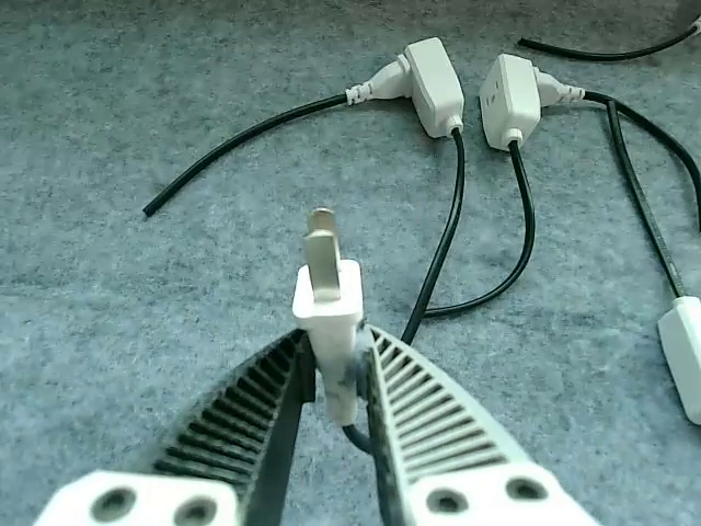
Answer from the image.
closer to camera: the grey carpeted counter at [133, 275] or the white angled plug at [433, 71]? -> The grey carpeted counter
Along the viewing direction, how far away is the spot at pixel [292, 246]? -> 23.4cm
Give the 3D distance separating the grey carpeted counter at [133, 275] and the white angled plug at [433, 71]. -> 18.1cm
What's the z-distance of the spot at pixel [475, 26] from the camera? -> 32.8cm
